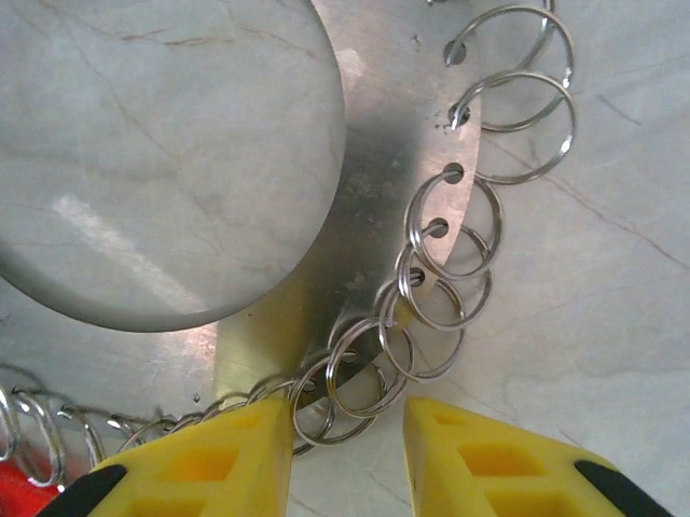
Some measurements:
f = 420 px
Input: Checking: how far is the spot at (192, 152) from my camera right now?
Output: 8.9 centimeters.
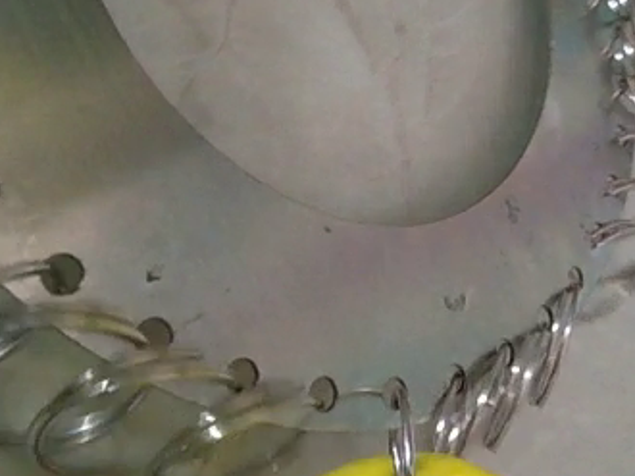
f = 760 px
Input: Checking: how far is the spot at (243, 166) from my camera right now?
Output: 10.6 centimeters.
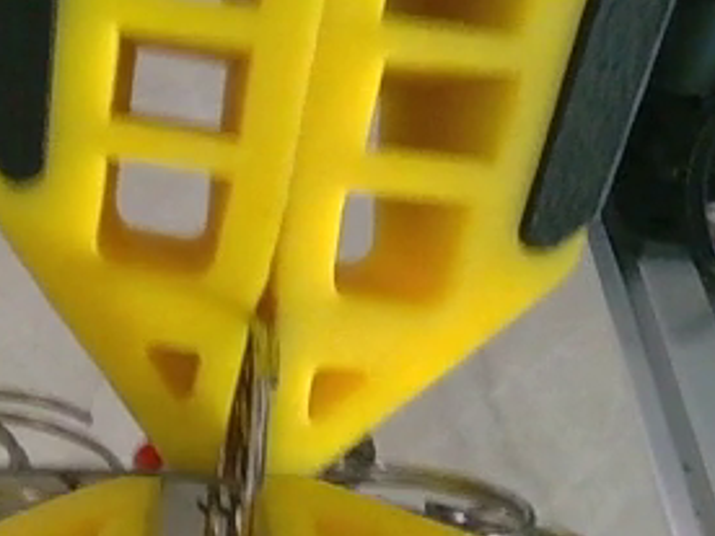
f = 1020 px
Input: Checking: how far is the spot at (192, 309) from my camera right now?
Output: 8.5 centimeters.
